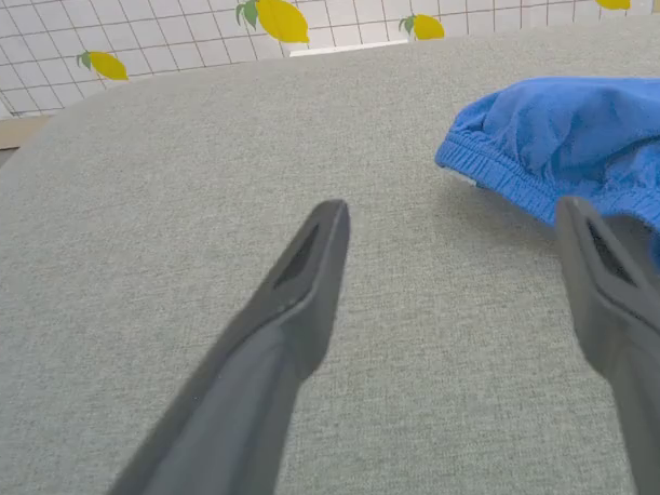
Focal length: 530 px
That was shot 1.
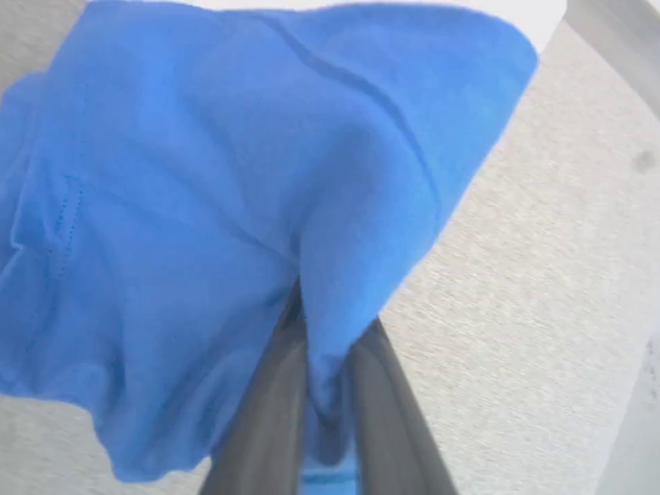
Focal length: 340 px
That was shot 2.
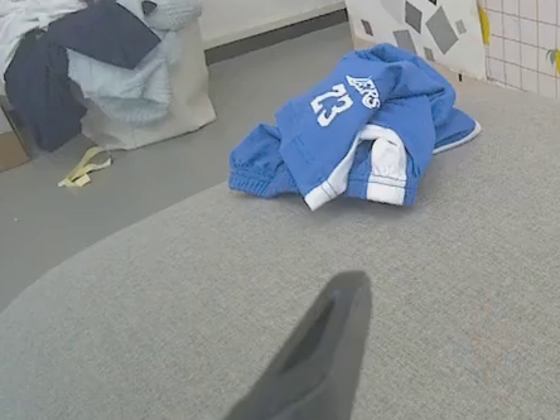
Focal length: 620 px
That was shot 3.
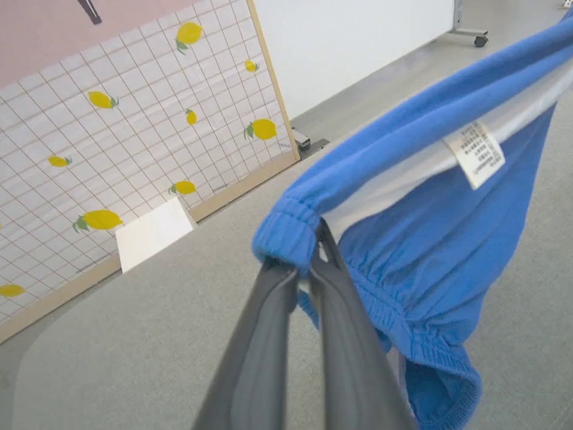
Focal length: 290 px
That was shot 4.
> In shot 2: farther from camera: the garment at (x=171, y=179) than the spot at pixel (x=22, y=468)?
no
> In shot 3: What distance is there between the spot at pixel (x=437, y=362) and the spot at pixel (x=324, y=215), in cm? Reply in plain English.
The distance of the spot at pixel (x=437, y=362) from the spot at pixel (x=324, y=215) is about 18 cm.
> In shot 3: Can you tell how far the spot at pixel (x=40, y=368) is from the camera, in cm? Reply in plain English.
From the lens, the spot at pixel (x=40, y=368) is about 45 cm away.
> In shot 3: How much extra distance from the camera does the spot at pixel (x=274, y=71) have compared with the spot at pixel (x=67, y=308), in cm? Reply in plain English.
How much farther the spot at pixel (x=274, y=71) is than the spot at pixel (x=67, y=308) from the camera: 145 cm.
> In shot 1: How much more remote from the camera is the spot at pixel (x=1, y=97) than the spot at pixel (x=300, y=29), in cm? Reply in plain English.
The spot at pixel (x=1, y=97) is farther from the camera than the spot at pixel (x=300, y=29) by 16 cm.
